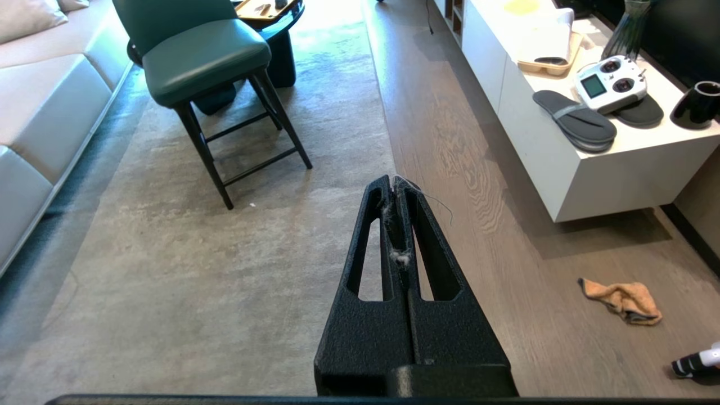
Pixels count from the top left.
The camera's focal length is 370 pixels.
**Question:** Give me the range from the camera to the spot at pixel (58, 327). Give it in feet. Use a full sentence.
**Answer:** The range from the camera to the spot at pixel (58, 327) is 4.5 feet.

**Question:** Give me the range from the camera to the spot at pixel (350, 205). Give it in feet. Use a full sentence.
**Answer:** The range from the camera to the spot at pixel (350, 205) is 5.0 feet.

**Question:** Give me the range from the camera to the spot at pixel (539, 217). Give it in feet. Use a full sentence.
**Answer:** The range from the camera to the spot at pixel (539, 217) is 4.4 feet.

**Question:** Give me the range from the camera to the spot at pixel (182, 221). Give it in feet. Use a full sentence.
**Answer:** The range from the camera to the spot at pixel (182, 221) is 5.3 feet.

